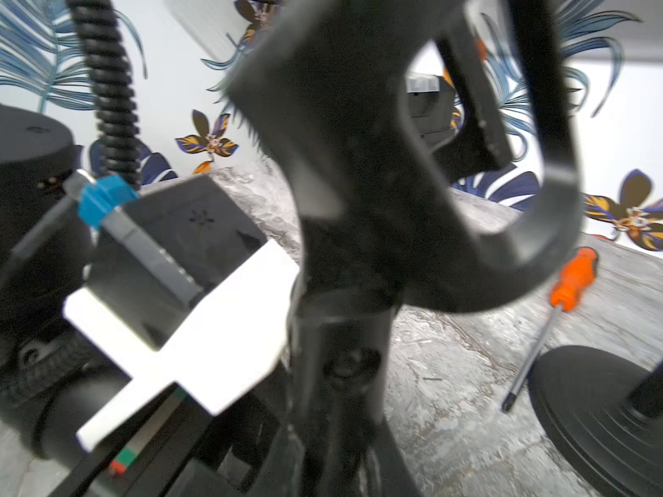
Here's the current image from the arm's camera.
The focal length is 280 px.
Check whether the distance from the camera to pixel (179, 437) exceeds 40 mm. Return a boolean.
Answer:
True
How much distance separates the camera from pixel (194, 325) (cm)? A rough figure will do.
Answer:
About 6 cm
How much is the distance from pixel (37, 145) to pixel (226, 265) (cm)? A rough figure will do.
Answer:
About 10 cm
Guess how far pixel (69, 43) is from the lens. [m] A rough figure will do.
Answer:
About 0.43 m
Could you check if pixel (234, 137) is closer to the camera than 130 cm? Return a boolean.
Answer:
True
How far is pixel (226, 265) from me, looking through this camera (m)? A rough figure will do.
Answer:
About 0.07 m
